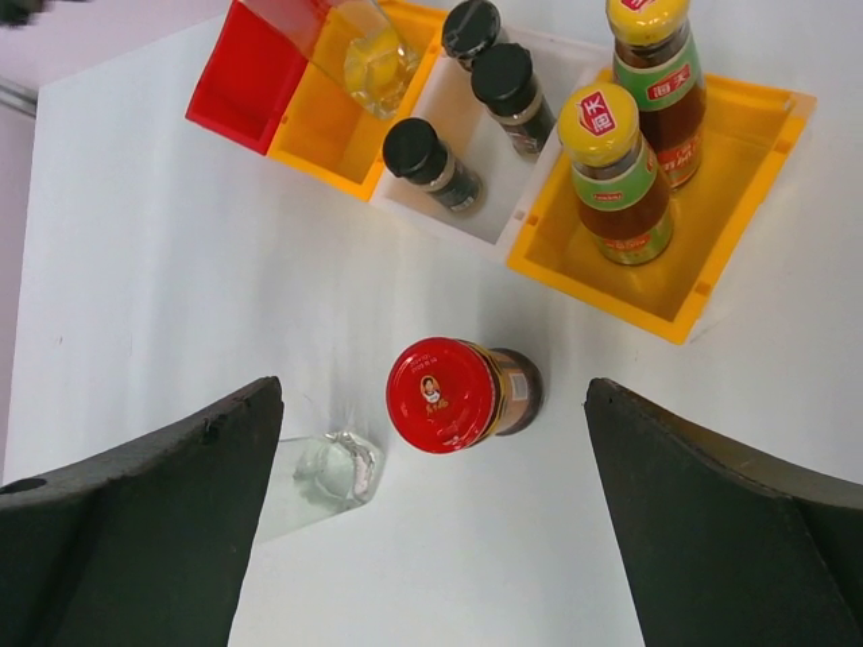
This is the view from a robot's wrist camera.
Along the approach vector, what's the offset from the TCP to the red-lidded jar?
7.3 cm
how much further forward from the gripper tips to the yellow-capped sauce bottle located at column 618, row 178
12.6 cm
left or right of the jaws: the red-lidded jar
Right
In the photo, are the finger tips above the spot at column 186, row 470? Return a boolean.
True
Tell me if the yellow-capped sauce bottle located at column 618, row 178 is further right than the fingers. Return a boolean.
True
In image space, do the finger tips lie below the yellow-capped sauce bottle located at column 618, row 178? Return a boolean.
True
